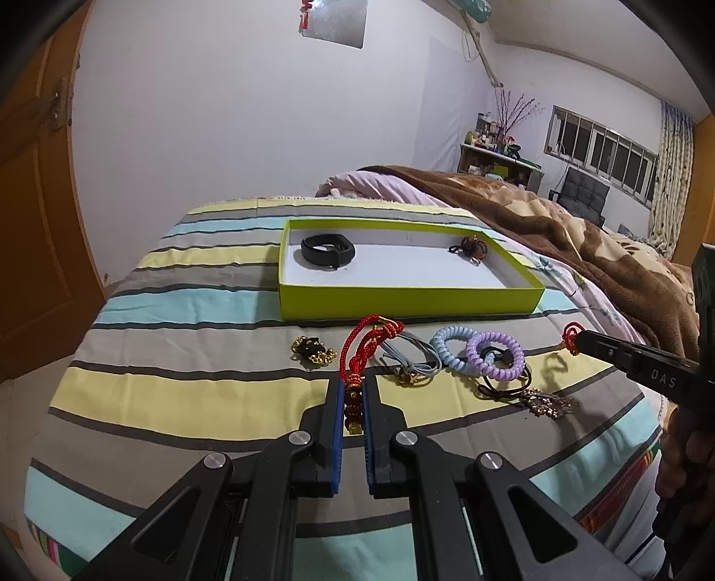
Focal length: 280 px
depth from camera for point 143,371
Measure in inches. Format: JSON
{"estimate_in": 6}
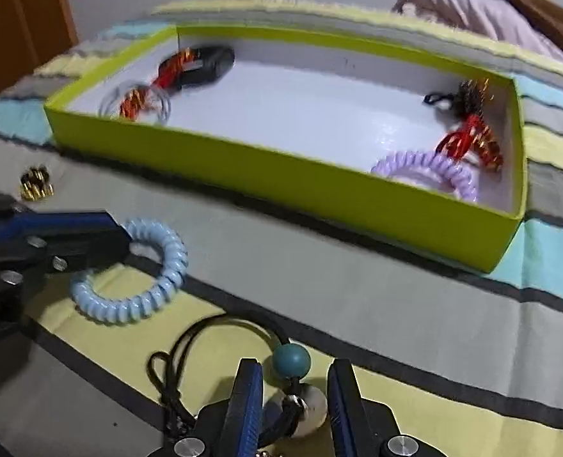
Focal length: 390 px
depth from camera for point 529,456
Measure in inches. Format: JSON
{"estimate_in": 4}
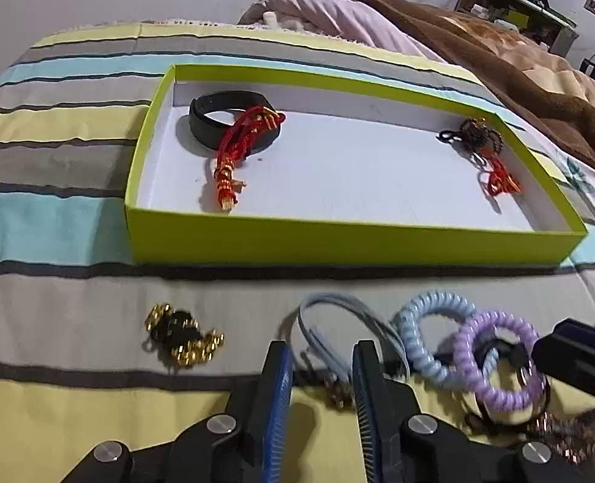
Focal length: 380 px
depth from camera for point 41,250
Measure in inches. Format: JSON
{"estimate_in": 6}
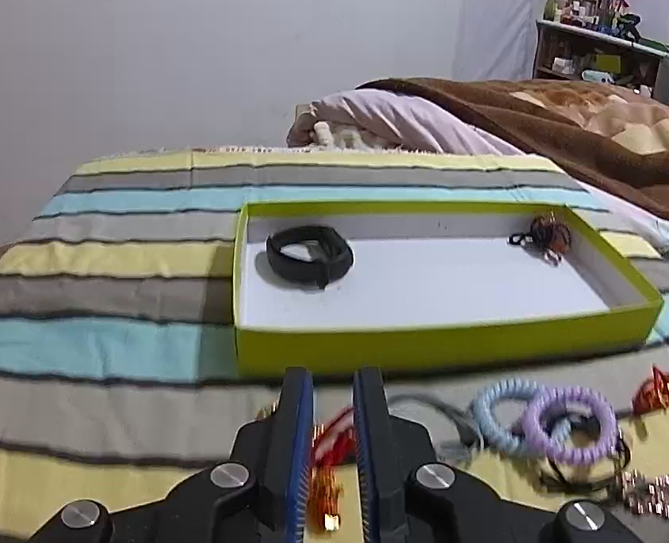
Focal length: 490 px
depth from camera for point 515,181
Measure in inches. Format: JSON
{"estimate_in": 20}
